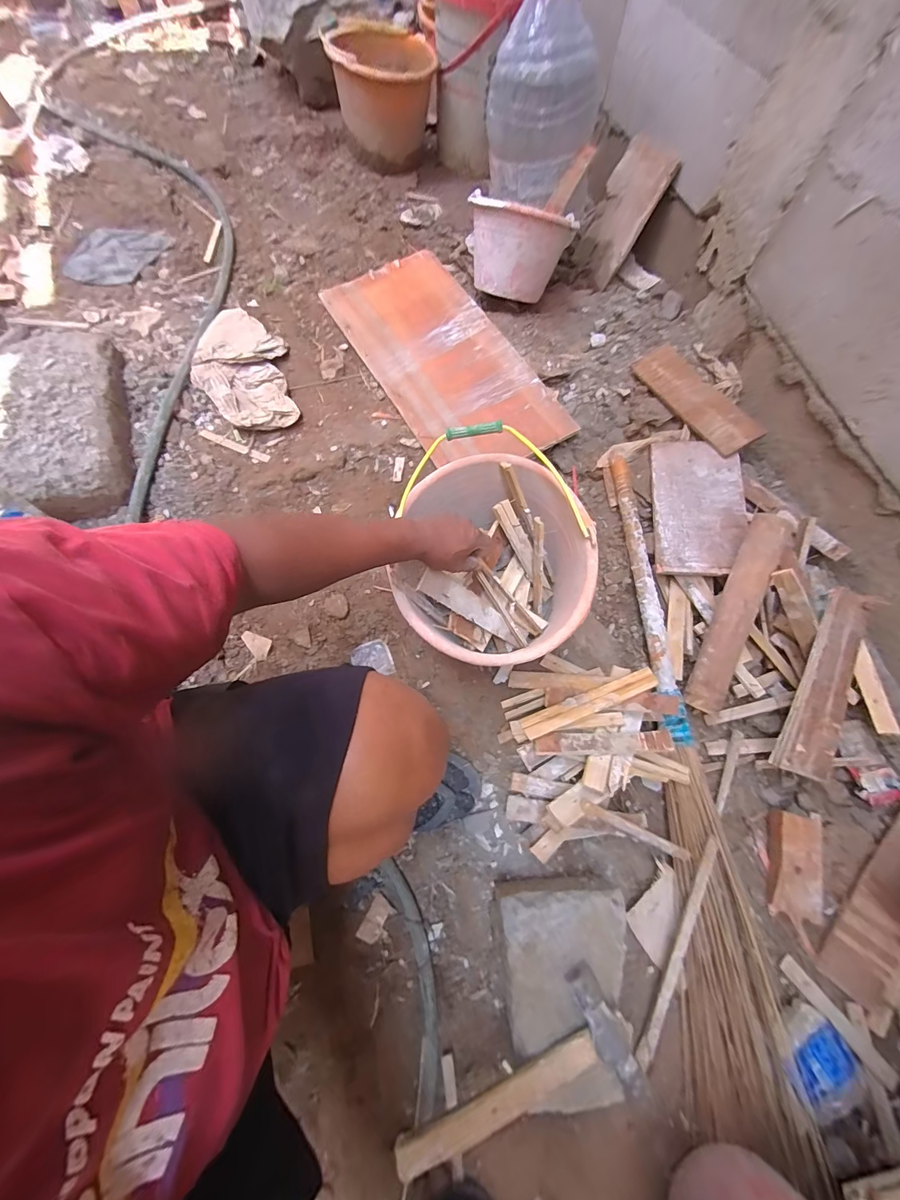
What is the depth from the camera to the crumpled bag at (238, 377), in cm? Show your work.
Opposite edges: (242, 309), (242, 429)
True size across the view ≈ 27.1 cm
Size in the image = 429 - 309 = 120 px
Focal length ≈ 420 px
Depth = focal length * true size / size in the image = 420 * 27.1 / 120 = 94.8 cm
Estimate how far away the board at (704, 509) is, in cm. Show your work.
Opposite edges: (698, 441), (698, 575)
True size across the view ≈ 26.5 cm
Size in the image = 575 - 441 = 134 px
Depth = focal length * true size / size in the image = 420 * 26.5 / 134 = 83.1 cm
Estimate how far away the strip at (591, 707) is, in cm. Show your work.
Opposite edges: (514, 736), (654, 675)
True size across the view ≈ 24.6 cm
Size in the image = sqrt((654 - 514)^2 + (736 - 675)^2) = 153 px
Depth = focal length * true size / size in the image = 420 * 24.6 / 153 = 67.5 cm
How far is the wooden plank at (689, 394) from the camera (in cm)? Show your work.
Opposite edges: (646, 354), (747, 446)
True size across the view ≈ 29.7 cm
Size in the image = sqrt((747 - 646)^2 + (446 - 354)^2) = 137 px
Depth = focal length * true size / size in the image = 420 * 29.7 / 137 = 91.1 cm
